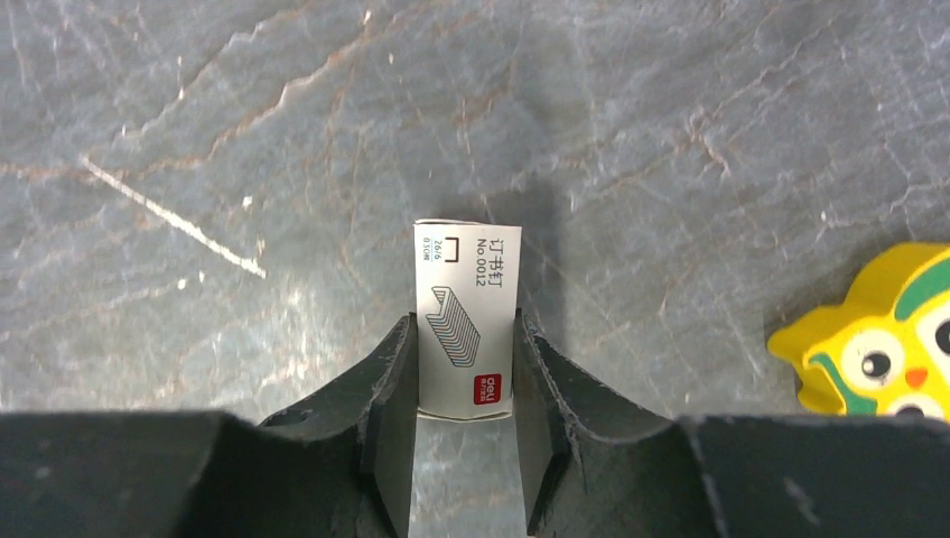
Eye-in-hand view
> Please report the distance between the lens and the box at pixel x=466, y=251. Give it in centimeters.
13.4
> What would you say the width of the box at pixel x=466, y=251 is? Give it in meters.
0.027
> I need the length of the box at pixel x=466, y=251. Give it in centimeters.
5.6
